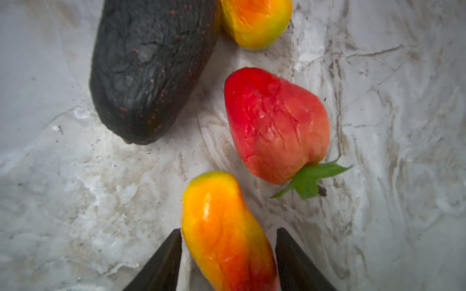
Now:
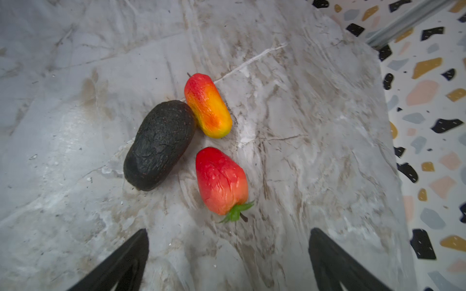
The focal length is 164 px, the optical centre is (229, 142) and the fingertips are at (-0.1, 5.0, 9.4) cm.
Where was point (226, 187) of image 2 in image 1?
[289, 134]
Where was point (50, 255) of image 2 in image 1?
[23, 240]
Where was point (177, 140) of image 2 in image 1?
[180, 33]
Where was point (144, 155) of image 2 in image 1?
[114, 68]
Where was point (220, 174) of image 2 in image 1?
[275, 107]
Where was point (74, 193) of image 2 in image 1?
[38, 150]
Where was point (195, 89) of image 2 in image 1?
out of view
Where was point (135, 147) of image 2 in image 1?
[96, 54]
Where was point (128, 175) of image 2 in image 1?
[101, 117]
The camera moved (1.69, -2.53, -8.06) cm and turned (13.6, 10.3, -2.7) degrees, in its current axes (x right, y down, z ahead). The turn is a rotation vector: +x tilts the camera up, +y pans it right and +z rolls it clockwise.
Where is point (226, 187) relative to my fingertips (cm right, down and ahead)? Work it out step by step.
In image 1: (289, 134)
Lens distortion: small
Without the rotation = (289, 134) rotated by (-13.6, -10.3, 2.7) degrees = (257, 175)
Disparity in x = 257 - 226 = 31 px
Pixels from centre = 257 - 229 = 28 px
Depth = (focal length * move right - pixels from centre * move ahead) / disparity = (164 * 1.69 - 28 * (-8.06)) / 31 = (277.16 - (-225.68)) / 31 = 502.84 / 31 = 16.2 cm
Right of the camera ≈ -0.3 cm
Down from the camera ≈ 4.2 cm
From the fingertips = (right, down, depth) - fingertips = (-0.3, 4.2, 16.2) - (-0.1, 5.0, 9.4) = (-0.2, -0.8, 6.8) cm
Between the fingers? no
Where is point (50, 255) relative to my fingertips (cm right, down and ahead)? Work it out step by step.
In image 1: (23, 240)
Lens distortion: small
Without the rotation = (23, 240) rotated by (-13.6, -10.3, 2.7) degrees = (-164, 341)
Disparity in x = -164 - 50 = -214 px
Pixels from centre = -164 - 229 = -393 px
Depth = (focal length * move right - pixels from centre * move ahead) / disparity = (164 * 1.69 - (-393) * (-8.06)) / (-214) = (277.16 - 3167.58) / (-214) = -2890.42 / (-214) = 13.5 cm
Right of the camera ≈ -14.8 cm
Down from the camera ≈ 8.8 cm
From the fingertips = (right, down, depth) - fingertips = (-14.8, 8.8, 13.5) - (-0.1, 5.0, 9.4) = (-14.7, 3.8, 4.1) cm
Between the fingers? no
